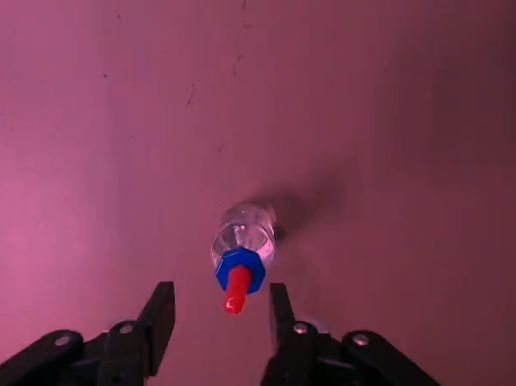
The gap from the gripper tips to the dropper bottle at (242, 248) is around 0.09 m.
